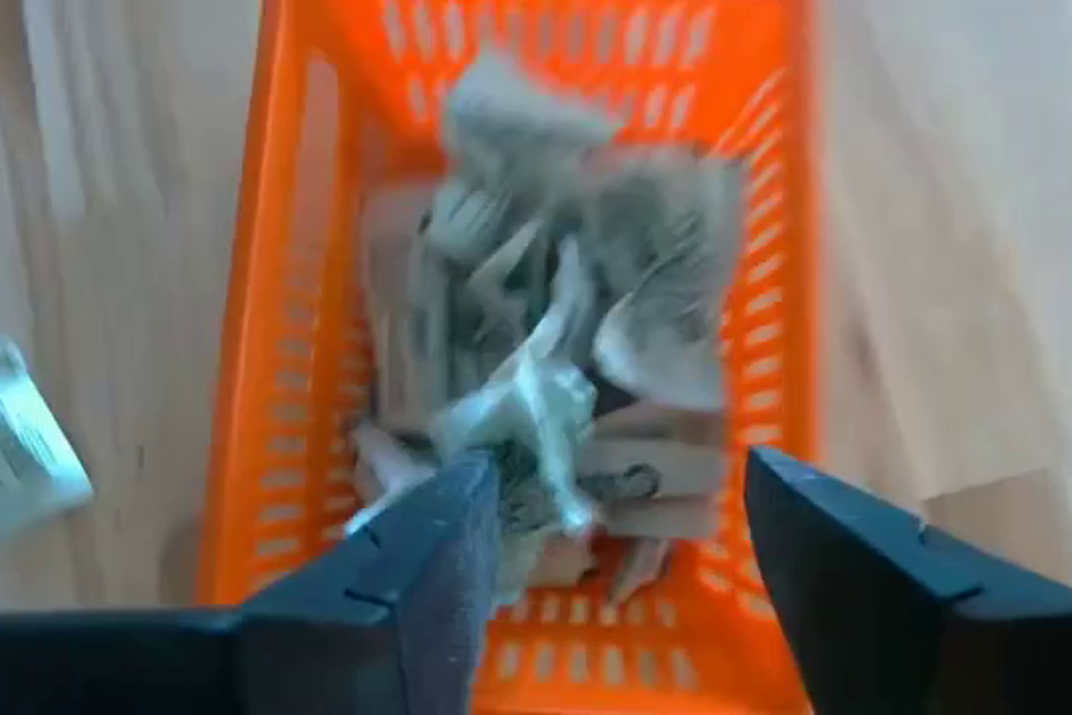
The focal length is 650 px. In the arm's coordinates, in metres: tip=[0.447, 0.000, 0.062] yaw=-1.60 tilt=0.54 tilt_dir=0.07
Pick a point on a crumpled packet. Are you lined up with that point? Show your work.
Crumpled packet: at (536, 422)
Where the gripper would land: (623, 471)
Offset right in the image ≈ -0.018 m
Offset up in the image ≈ 0.009 m
Image right, in the arm's axes = (cos(yaw), sin(yaw)) = (cos(-1.60), sin(-1.60)) = (-0.029, -1.000)
Image up, in the arm's axes = (-sin(yaw), cos(yaw)) = (1.000, -0.029)
Move = offset right × image right + offset up × image up = -0.018 × (-0.029, -1.000) + 0.009 × (1.000, -0.029) = (0.010, 0.018) m
New position = tip + move = (0.447, 0.000) + (0.010, 0.018) = (0.457, 0.018) m
Distance to move = √(0.010² + 0.018²) = 0.021 m
Lined up (within 0.02 m)? 0.021 ≥ 0.02, so no
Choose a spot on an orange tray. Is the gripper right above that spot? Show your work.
Orange tray: at (523, 298)
Where the gripper would land: (623, 471)
Offset right in the image ≈ -0.023 m
Offset up in the image ≈ 0.039 m
Image right, in the arm's axes = (cos(yaw), sin(yaw)) = (cos(-1.60), sin(-1.60)) = (-0.029, -1.000)
Image up, in the arm's axes = (-sin(yaw), cos(yaw)) = (1.000, -0.029)
Move = offset right × image right + offset up × image up = -0.023 × (-0.029, -1.000) + 0.039 × (1.000, -0.029) = (0.040, 0.022) m
New position = tip + move = (0.447, 0.000) + (0.040, 0.022) = (0.487, 0.022) m
Distance to move = √(0.040² + 0.022²) = 0.046 m
Lined up (within 0.02 m)? 0.046 ≥ 0.02, so no
